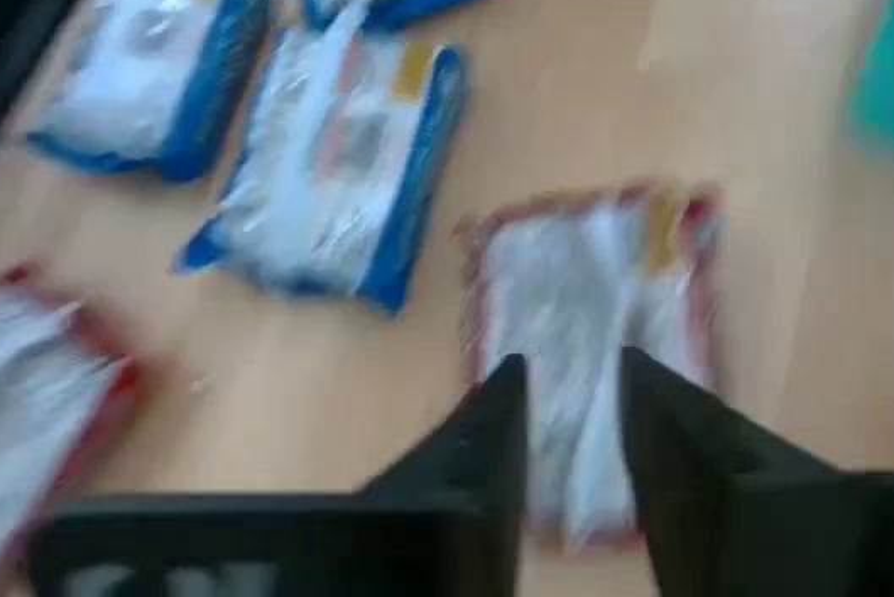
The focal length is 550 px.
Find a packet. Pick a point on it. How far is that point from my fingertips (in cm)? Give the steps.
Where the fingertips would meet: pixel (568, 388), depth ≈ 10.9 cm
Packet: pixel (136, 114), depth ≈ 27.6 cm
Ahead = object depth - fingertip depth = 27.6 - 10.9 = 16.7 cm
Right of the fingertips ≈ -20.4 cm
Down from the fingertips ≈ -11.0 cm
Distance = sqrt(ahead^2 + right^2 + down^2) = sqrt(16.7^2 + (-20.4)^2 + (-11.0)^2) = 28.6 cm
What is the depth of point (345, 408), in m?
0.251
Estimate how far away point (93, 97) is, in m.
0.280
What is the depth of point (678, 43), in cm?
27.5
